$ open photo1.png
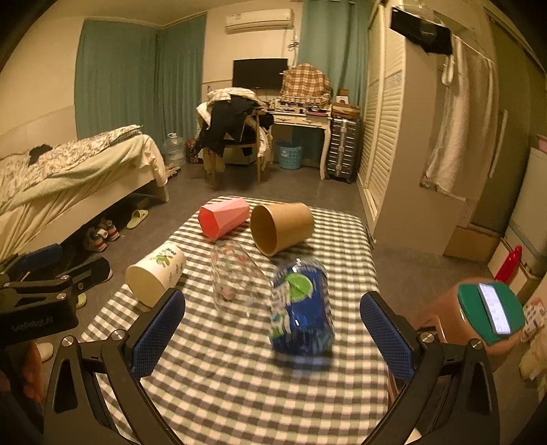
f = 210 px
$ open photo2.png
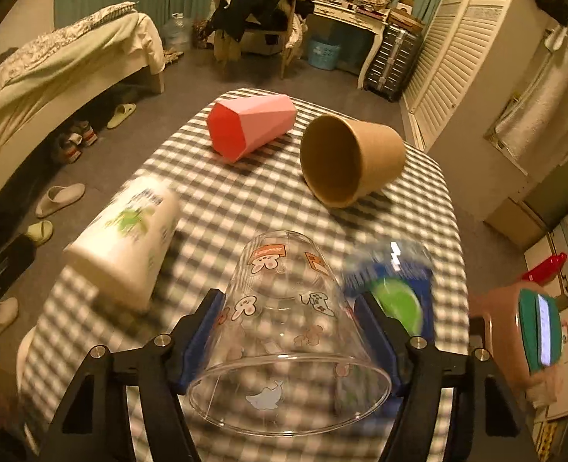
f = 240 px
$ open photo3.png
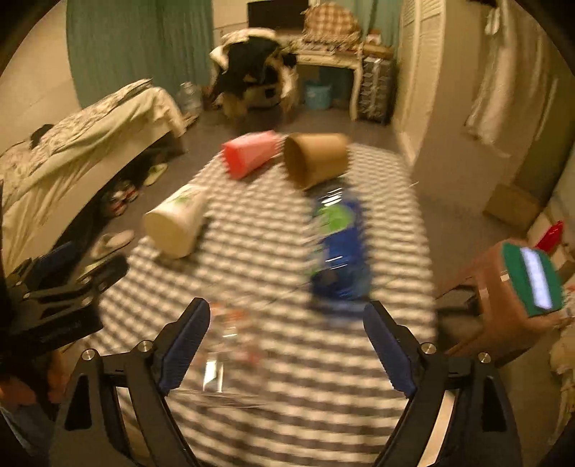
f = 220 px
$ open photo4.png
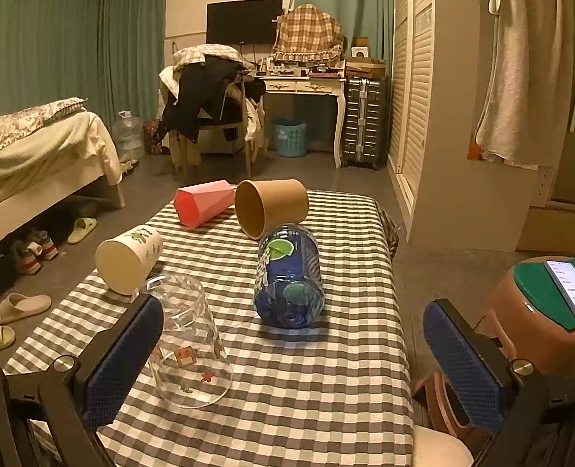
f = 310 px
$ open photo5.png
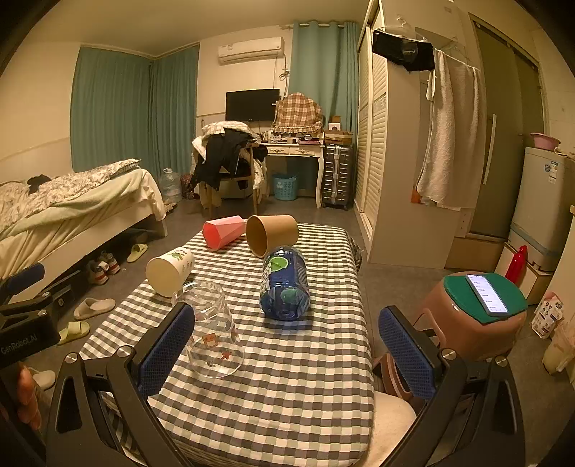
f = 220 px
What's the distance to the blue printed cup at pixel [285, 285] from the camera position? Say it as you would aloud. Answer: eleven inches
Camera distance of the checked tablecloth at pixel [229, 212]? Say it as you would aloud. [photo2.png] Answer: eight inches
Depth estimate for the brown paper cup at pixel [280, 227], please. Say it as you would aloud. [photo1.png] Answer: thirteen inches
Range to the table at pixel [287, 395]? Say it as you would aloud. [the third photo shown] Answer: six inches
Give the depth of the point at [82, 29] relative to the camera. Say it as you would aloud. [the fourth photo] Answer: ninety-two inches
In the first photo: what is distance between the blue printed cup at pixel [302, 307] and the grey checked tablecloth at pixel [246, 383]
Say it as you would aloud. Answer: four inches
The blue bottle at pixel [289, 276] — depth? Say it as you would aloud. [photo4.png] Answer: eleven inches
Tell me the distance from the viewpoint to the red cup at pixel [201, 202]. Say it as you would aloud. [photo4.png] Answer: nineteen inches
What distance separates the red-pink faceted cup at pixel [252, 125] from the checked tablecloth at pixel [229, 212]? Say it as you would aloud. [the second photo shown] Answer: four inches
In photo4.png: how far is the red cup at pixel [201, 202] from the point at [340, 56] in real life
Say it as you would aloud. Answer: ninety-two inches
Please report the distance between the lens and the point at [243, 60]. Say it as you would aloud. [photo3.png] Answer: forty-three inches
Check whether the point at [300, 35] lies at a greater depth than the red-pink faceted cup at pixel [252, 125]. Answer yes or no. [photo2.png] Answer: yes
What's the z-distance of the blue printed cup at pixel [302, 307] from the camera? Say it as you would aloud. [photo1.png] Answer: eight inches
